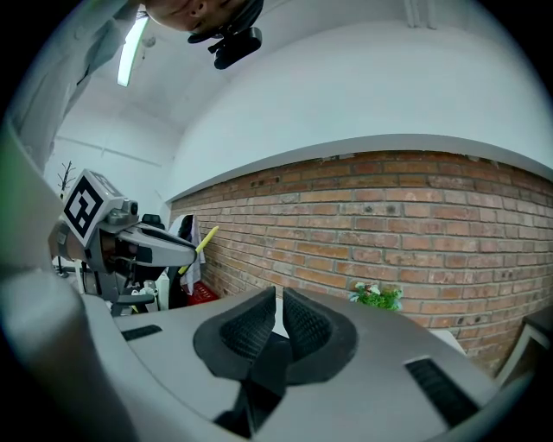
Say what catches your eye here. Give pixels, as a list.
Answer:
- knife (205, 242)

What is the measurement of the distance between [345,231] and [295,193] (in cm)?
30.8

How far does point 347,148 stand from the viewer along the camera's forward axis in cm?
46.8

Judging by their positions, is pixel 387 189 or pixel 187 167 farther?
pixel 187 167

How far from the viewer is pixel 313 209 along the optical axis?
603 millimetres

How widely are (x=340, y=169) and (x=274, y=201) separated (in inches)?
15.26

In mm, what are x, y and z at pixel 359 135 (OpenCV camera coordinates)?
(302, -315, 381)

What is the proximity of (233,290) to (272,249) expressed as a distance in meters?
0.47

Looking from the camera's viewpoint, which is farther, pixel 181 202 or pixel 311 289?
pixel 181 202

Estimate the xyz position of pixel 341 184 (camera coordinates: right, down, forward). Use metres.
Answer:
(0.288, -0.165, 0.541)

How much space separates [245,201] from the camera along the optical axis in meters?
0.88

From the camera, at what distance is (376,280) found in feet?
1.34

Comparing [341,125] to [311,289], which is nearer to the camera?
[341,125]

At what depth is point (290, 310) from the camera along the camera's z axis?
3.51 inches

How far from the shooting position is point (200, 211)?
4.237 feet

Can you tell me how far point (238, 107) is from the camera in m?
0.93

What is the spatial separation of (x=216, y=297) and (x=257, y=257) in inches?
23.05

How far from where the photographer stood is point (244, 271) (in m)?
0.80
